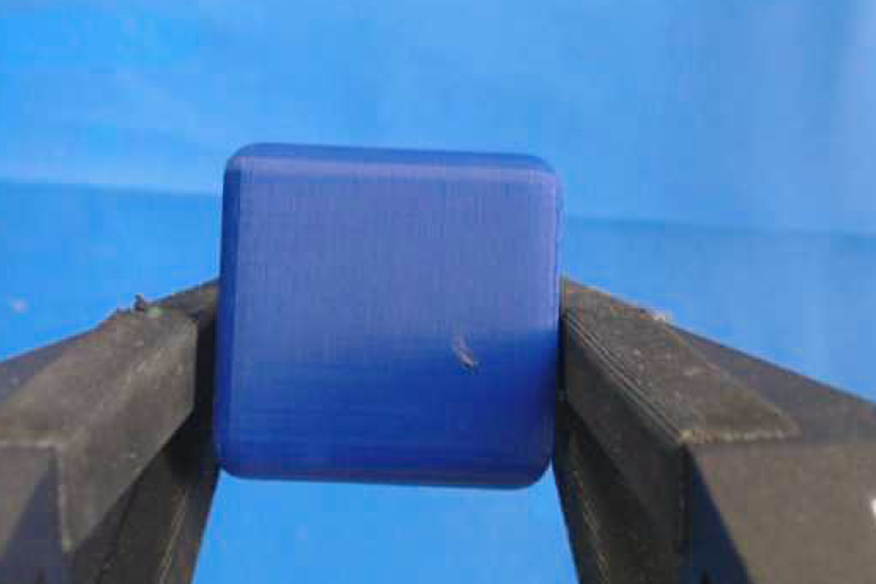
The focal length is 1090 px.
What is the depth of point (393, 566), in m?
0.330
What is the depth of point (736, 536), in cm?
8.9
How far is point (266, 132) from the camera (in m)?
0.343
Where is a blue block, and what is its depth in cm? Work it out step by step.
Pixel: (388, 317)
Edge pixels: (219, 309), (556, 322)
Span in the image = √((556 - 219)² + (322 - 309)²) = 337 px
Physical span ≈ 4.2 cm
Depth = focal length × physical span / span in the image = 1090 × 4.2 / 337 = 13.6 cm
